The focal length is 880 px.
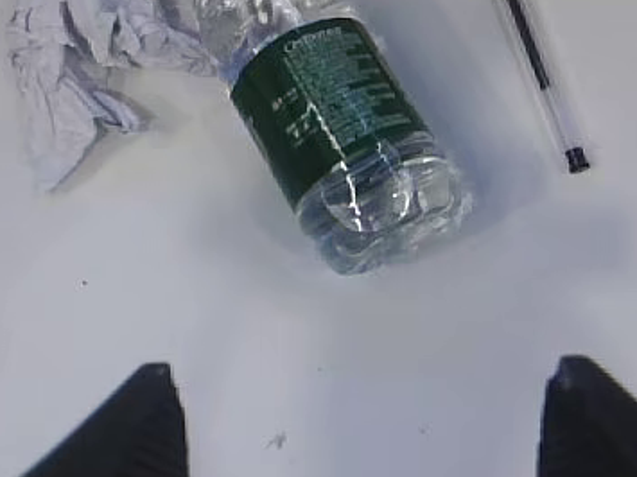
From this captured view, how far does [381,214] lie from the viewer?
304mm

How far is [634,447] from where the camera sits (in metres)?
0.091

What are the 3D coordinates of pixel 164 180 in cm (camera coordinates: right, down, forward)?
(-6.6, -2.5, 38.2)

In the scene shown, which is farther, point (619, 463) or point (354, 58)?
point (354, 58)

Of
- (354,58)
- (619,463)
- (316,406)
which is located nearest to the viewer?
(619,463)

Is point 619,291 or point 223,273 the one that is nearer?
point 619,291

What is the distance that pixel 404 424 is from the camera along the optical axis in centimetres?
34.2

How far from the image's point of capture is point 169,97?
38.9 centimetres

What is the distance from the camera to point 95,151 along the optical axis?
0.392 meters

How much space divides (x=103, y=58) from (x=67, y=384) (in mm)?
135

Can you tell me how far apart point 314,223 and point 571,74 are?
0.127 m

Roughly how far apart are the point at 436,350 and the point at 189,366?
0.101m

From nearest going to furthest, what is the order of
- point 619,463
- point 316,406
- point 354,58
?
1. point 619,463
2. point 354,58
3. point 316,406

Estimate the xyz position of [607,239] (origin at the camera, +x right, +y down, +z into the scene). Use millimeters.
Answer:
(112, 0, 337)

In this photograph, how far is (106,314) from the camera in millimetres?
377

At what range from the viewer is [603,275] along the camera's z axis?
335 mm

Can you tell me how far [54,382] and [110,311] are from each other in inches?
1.45

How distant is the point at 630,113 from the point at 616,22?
40mm

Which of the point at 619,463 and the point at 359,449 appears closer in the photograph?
the point at 619,463

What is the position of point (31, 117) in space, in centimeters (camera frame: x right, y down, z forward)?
(-12.4, -5.3, 38.8)

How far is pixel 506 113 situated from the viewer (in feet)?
1.164

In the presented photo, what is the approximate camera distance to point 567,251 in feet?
1.113
